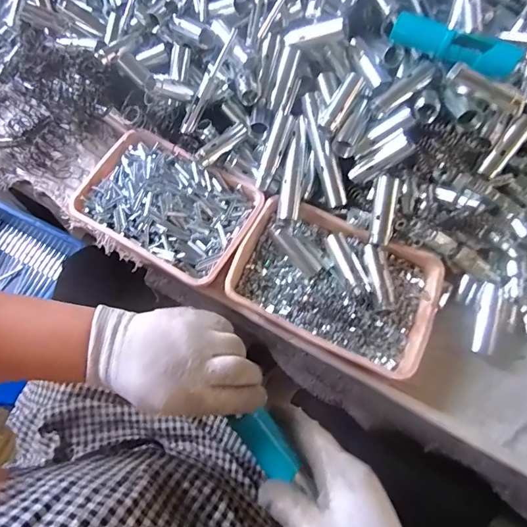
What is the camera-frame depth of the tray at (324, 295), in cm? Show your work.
Edge pixels: (239, 249), (433, 325)
Actual span across the view ≈ 22.4 cm
Apparent span = √((433 − 239)² + (325 − 249)²) = 208 px
Focal length ≈ 420 px
Distance = focal length × actual span / apparent span = 420 × 22.4 / 208 = 45.2 cm
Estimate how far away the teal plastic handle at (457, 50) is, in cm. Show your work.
Edge pixels: (391, 25), (517, 66)
Actual span across the view ≈ 13.2 cm
Apparent span = √((517 − 391)² + (66 − 25)²) = 133 px
Distance = focal length × actual span / apparent span = 420 × 13.2 / 133 = 41.7 cm
